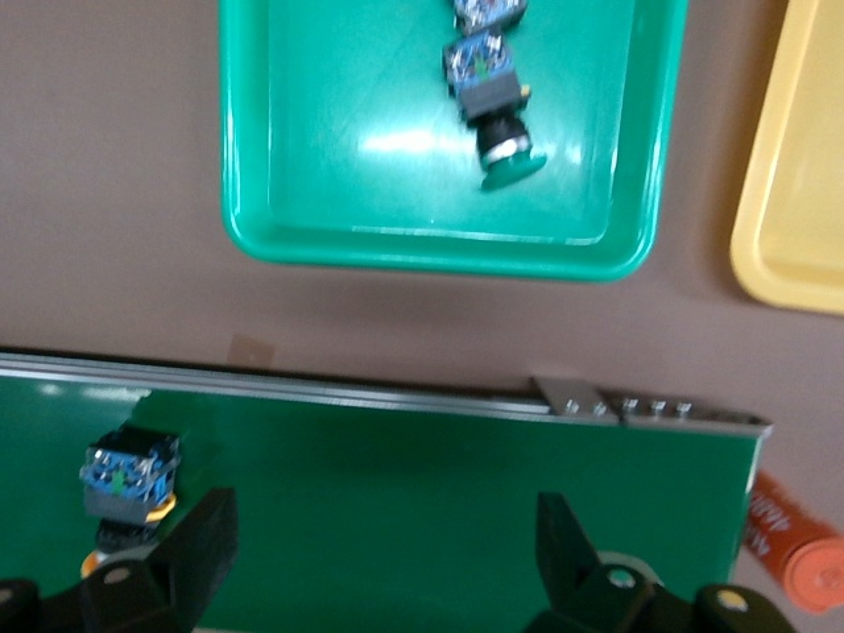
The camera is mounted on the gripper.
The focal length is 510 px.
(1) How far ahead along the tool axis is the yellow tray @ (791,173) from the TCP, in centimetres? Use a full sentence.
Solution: Moving straight along its axis, the tool tip reaches the level of the yellow tray @ (791,173) after 15.0 centimetres.
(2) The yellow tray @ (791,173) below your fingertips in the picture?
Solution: No.
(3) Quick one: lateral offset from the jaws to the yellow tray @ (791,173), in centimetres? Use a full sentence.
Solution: The lateral move that lines the hand up with the yellow tray @ (791,173) is 23.0 centimetres to the right.
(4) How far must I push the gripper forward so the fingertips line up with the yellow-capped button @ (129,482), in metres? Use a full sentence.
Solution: Depth-wise, along the approach, the yellow-capped button @ (129,482) lies in front of the fingers by 0.092 metres.
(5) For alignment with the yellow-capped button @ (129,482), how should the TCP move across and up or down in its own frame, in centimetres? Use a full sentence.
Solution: The alignment correction needed for the yellow-capped button @ (129,482) in the gripper frame is 13.9 centimetres to the left and 3.4 centimetres down.
